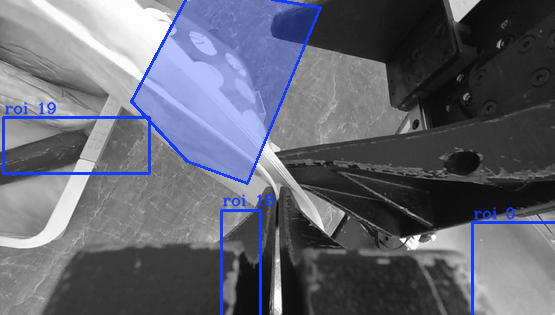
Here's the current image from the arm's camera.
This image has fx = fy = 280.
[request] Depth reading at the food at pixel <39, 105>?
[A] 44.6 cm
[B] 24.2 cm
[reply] [B] 24.2 cm
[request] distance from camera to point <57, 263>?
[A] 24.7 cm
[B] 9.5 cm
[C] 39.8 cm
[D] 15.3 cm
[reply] [A] 24.7 cm
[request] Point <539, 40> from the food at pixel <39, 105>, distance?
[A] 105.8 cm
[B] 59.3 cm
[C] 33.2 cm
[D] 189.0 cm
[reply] [C] 33.2 cm
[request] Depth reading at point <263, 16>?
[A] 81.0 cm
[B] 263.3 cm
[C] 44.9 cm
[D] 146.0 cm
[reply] [C] 44.9 cm
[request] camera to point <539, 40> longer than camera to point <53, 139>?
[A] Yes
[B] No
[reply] [B] No
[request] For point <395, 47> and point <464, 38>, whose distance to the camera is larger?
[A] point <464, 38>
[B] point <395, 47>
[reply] [B] point <395, 47>
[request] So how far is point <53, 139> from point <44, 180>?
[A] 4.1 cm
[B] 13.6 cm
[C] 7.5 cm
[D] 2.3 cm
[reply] [A] 4.1 cm
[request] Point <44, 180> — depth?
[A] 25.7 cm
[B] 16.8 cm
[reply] [A] 25.7 cm
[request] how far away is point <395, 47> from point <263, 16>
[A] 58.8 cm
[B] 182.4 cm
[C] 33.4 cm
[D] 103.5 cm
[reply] [C] 33.4 cm
